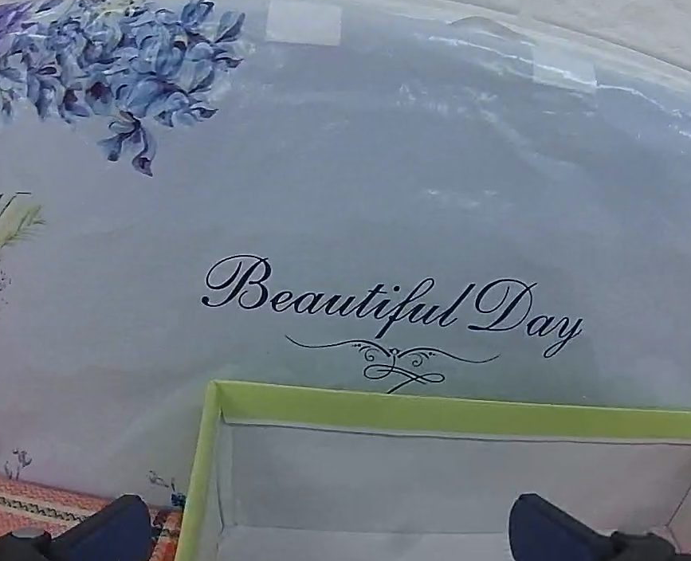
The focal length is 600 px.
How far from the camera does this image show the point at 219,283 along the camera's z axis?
25.3 cm

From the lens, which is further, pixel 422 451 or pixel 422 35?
pixel 422 451

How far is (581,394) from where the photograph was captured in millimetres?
276

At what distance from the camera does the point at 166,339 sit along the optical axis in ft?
0.861

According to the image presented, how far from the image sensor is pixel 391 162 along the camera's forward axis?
0.237 m

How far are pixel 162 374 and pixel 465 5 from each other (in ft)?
0.712

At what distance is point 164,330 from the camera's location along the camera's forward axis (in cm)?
26.1

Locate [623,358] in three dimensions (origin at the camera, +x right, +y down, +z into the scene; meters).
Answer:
(0.138, 0.035, 0.270)

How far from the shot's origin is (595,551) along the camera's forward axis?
0.095 metres

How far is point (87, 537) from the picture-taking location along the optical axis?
0.100 metres

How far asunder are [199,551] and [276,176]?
14.7 centimetres

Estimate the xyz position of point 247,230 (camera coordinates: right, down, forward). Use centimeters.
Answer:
(-4.1, -2.1, 24.5)

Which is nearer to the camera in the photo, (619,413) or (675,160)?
(675,160)

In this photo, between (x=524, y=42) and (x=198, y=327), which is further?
(x=198, y=327)

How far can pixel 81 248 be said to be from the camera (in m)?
0.245

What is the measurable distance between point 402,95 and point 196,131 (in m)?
0.083

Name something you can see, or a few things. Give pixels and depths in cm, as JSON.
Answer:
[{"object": "green-rimmed open box", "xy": [455, 408], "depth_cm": 25.9}]

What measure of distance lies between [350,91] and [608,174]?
0.381ft
